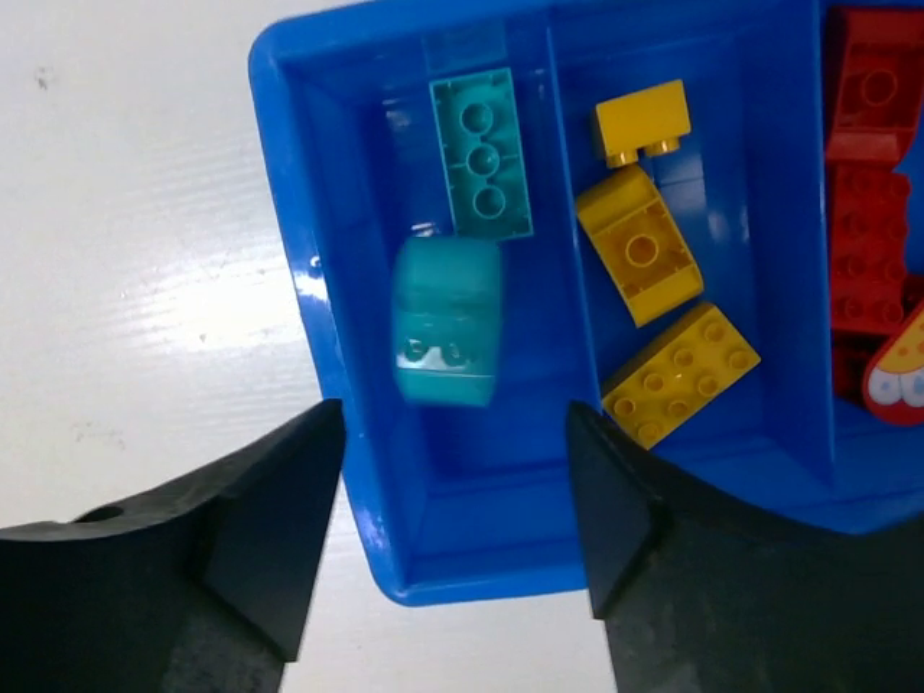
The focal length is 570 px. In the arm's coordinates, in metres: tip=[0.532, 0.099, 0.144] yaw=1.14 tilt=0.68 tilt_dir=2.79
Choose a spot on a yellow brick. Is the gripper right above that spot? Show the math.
Yellow brick: pixel (650, 119)
Going straight down, the gripper lands at: (470, 362)
Error right in the picture ≈ 0.066 m
Error up in the picture ≈ 0.090 m
Picture right, in the arm's axes = (cos(yaw), sin(yaw)) = (cos(1.14), sin(1.14)) = (0.418, 0.909)
Picture up, in the arm's axes = (-sin(yaw), cos(yaw)) = (-0.909, 0.418)
Move = error right * picture right + error up * picture up = 0.066 * (0.418, 0.909) + 0.090 * (-0.909, 0.418) = (-0.054, 0.098) m
Target = tip + move = (0.532, 0.099) + (-0.054, 0.098) = (0.478, 0.197) m
Distance to move = sqrt((-0.054)^2 + 0.098^2) = 0.112 m
Lined up (within 0.02 m)? 0.112 >= 0.02, so no
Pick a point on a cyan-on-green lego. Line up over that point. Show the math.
Cyan-on-green lego: pixel (472, 104)
Going straight down, the gripper lands at: (470, 362)
Error right in the picture ≈ 0.000 m
Error up in the picture ≈ 0.094 m
Picture right, in the arm's axes = (cos(yaw), sin(yaw)) = (cos(1.14), sin(1.14)) = (0.418, 0.909)
Picture up, in the arm's axes = (-sin(yaw), cos(yaw)) = (-0.909, 0.418)
Move = error right * picture right + error up * picture up = 0.000 * (0.418, 0.909) + 0.094 * (-0.909, 0.418) = (-0.085, 0.039) m
Target = tip + move = (0.532, 0.099) + (-0.085, 0.039) = (0.447, 0.138) m
Distance to move = sqrt((-0.085)^2 + 0.039^2) = 0.094 m
Lined up already (within 0.02 m)? 0.094 >= 0.02, so no
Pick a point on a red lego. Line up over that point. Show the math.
Red lego: pixel (874, 54)
Going straight down, the gripper lands at: (470, 362)
Error right in the picture ≈ 0.150 m
Error up in the picture ≈ 0.114 m
Picture right, in the arm's axes = (cos(yaw), sin(yaw)) = (cos(1.14), sin(1.14)) = (0.418, 0.909)
Picture up, in the arm's axes = (-sin(yaw), cos(yaw)) = (-0.909, 0.418)
Move = error right * picture right + error up * picture up = 0.150 * (0.418, 0.909) + 0.114 * (-0.909, 0.418) = (-0.041, 0.184) m
Target = tip + move = (0.532, 0.099) + (-0.041, 0.184) = (0.491, 0.283) m
Distance to move = sqrt((-0.041)^2 + 0.184^2) = 0.189 m
Lined up already (within 0.02 m)? 0.189 >= 0.02, so no
